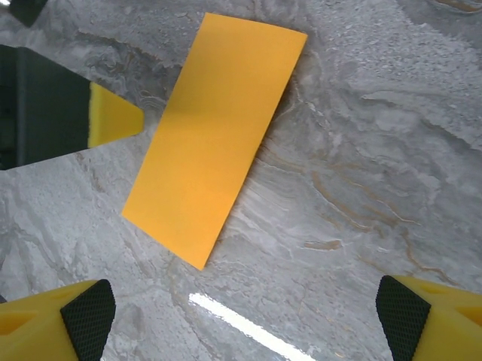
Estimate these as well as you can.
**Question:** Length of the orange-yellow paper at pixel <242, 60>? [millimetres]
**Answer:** 197mm

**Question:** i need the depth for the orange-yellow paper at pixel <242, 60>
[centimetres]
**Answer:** 23cm

